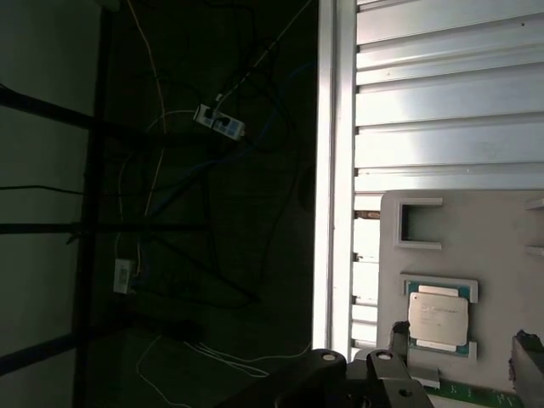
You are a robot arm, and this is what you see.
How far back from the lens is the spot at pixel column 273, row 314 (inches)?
45.4 in
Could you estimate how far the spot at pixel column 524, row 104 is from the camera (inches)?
9.3 in
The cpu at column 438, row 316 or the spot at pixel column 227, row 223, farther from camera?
the spot at pixel column 227, row 223
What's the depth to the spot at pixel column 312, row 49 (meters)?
1.123 m
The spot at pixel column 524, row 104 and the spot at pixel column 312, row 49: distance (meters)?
1.001 m
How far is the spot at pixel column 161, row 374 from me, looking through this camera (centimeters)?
132.9 cm
